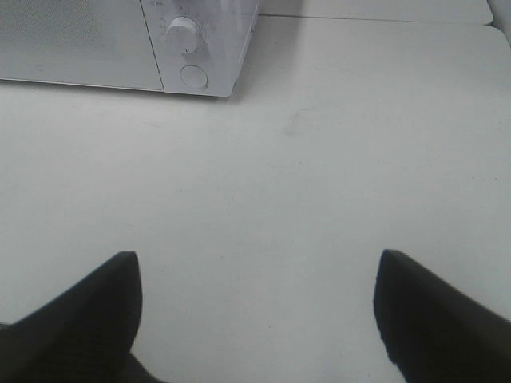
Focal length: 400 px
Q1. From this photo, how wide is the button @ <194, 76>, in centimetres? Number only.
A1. 3.6

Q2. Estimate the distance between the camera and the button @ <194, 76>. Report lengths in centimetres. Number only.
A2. 51.1

